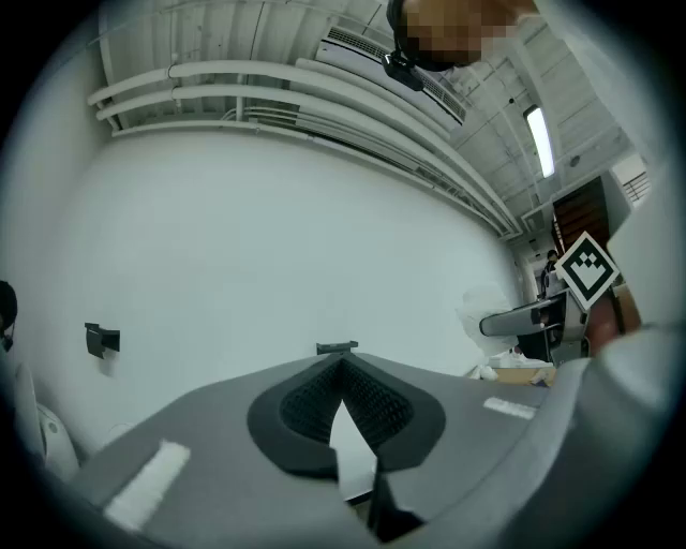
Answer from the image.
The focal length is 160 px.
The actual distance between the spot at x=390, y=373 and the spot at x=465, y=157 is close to 258cm.
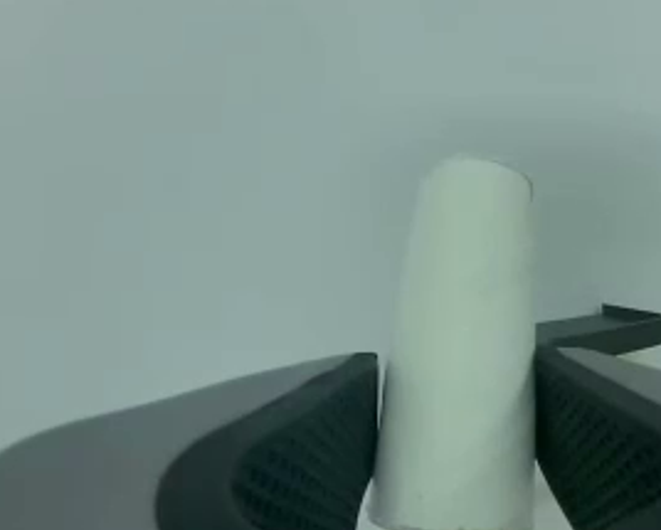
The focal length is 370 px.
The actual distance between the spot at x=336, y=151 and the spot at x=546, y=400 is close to 28cm.
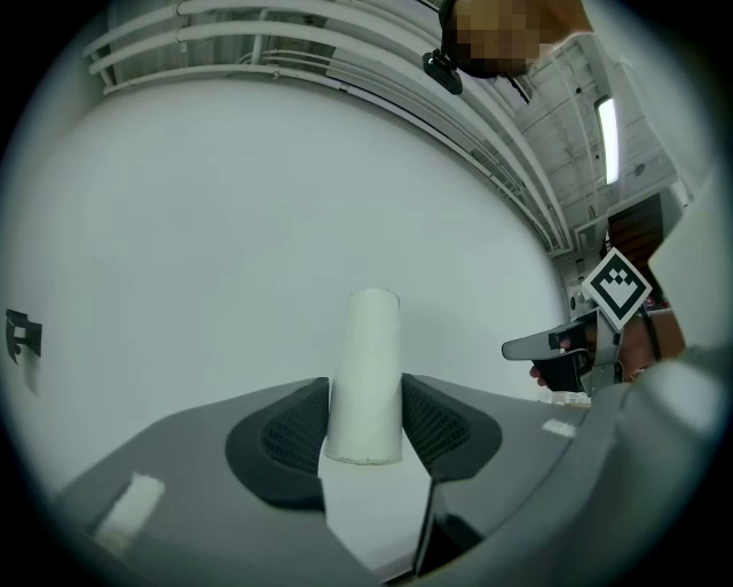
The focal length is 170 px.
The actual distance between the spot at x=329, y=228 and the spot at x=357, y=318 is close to 39cm.
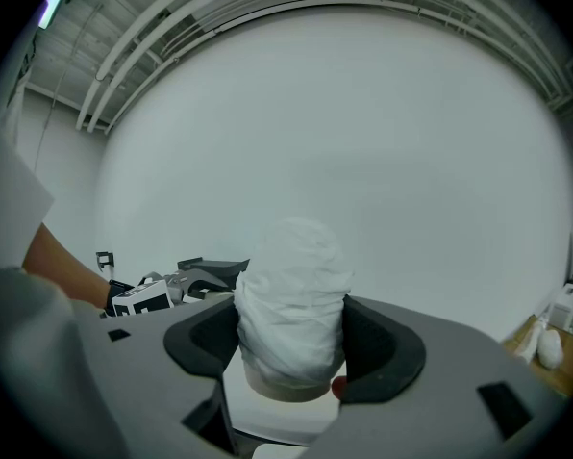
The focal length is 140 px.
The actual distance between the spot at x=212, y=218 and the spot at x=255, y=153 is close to 22cm.
